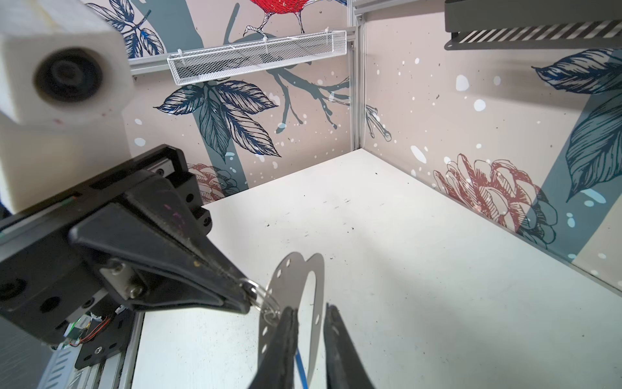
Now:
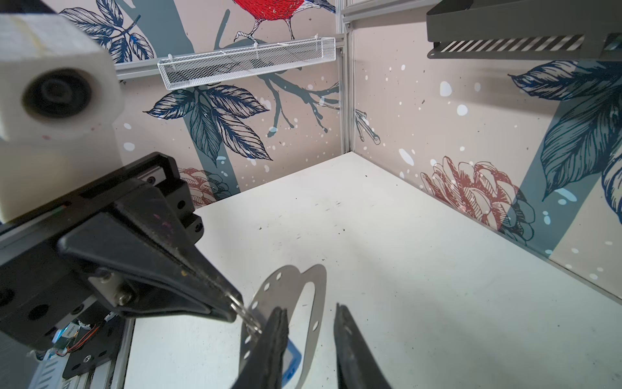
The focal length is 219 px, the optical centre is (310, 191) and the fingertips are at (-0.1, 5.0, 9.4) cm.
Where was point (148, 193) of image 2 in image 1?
[158, 183]
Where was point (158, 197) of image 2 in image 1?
[169, 188]
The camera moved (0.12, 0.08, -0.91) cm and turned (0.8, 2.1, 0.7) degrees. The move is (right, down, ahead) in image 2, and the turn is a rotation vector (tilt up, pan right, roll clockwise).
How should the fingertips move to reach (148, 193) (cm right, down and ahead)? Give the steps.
Match in image 1: (158, 183)
Lens distortion: small
With the camera's turn undone = (158, 183) rotated by (-0.8, -2.1, -0.7) degrees = (146, 188)
Shift in y = 188 − 193 = -5 px, too small to triangulate
Estimated depth ≈ 12.1 cm
Right of the camera = (x − centre x) × depth / focal length = (148 − 310) × 12.1 / 219 = -9.0 cm
Down from the camera = (y − centre y) × depth / focal length = (193 − 191) × 12.1 / 219 = 0.1 cm
From the fingertips = (right, down, depth) − fingertips = (-9.0, 0.1, 12.1) − (-0.1, 5.0, 9.4) = (-8.9, -4.9, 2.7) cm
Would closing now pinch that exact spot? no
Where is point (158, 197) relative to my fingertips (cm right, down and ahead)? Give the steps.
Match in image 1: (169, 188)
Lens distortion: small
With the camera's turn undone = (169, 188) rotated by (-0.8, -2.1, -0.7) degrees = (157, 193)
Shift in y = 193 − 197 = -4 px, too small to triangulate
Estimated depth ≈ 12.1 cm
Right of the camera = (x − centre x) × depth / focal length = (158 − 310) × 12.1 / 219 = -8.4 cm
Down from the camera = (y − centre y) × depth / focal length = (197 − 191) × 12.1 / 219 = 0.3 cm
From the fingertips = (right, down, depth) − fingertips = (-8.4, 0.3, 12.1) − (-0.1, 5.0, 9.4) = (-8.3, -4.7, 2.7) cm
Would closing now pinch that exact spot? no
